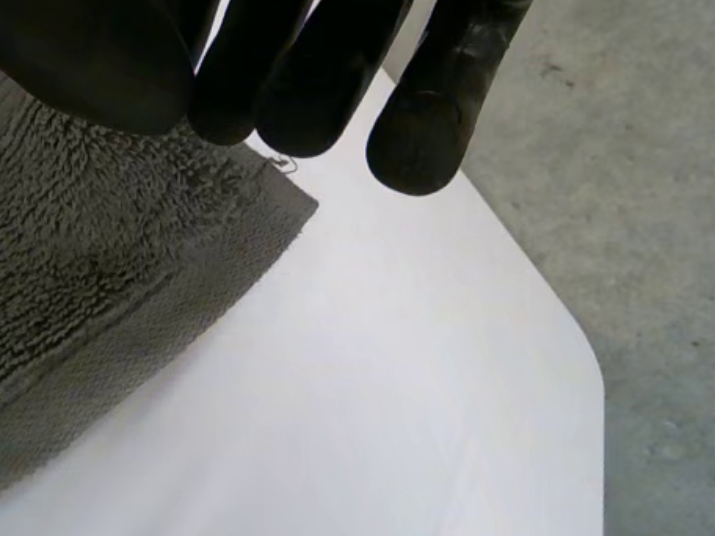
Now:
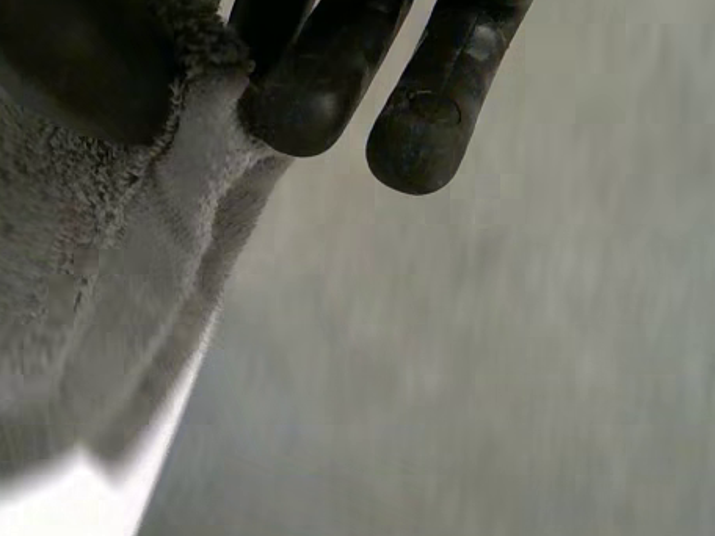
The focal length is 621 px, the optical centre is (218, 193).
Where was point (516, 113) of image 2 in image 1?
out of view
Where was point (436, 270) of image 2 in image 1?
out of view
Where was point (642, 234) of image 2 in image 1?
out of view
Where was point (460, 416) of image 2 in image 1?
out of view
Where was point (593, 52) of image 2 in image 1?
out of view
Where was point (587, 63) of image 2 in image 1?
out of view
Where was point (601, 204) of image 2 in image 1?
out of view
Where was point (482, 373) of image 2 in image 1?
out of view
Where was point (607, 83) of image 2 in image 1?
out of view
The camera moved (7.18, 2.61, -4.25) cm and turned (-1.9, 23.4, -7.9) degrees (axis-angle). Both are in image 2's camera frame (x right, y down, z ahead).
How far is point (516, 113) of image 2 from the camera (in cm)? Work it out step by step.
Same point in image 1: out of view, so can't triangulate
Depth by eye: about 54.7 cm
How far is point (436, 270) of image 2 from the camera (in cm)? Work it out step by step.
Same point in image 1: out of view, so can't triangulate
Depth by eye: about 60.7 cm
